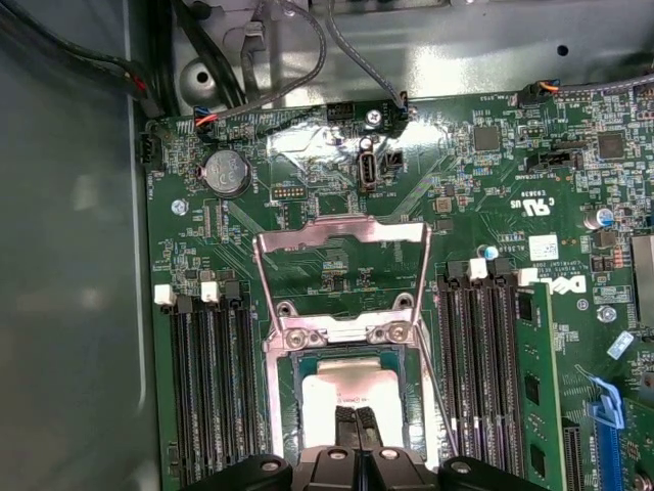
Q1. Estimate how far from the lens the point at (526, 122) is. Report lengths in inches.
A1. In this image, the depth of the point at (526, 122) is roughly 7.5 in.

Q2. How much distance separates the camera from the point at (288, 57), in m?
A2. The z-distance from the camera to the point at (288, 57) is 0.208 m.

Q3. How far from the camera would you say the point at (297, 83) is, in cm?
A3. The estimated depth of the point at (297, 83) from the camera is 17.4 cm.

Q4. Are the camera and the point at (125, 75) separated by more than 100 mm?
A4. yes

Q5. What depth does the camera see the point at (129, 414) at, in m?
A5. The camera is separated from the point at (129, 414) by 0.170 m.

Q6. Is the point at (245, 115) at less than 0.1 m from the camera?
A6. no

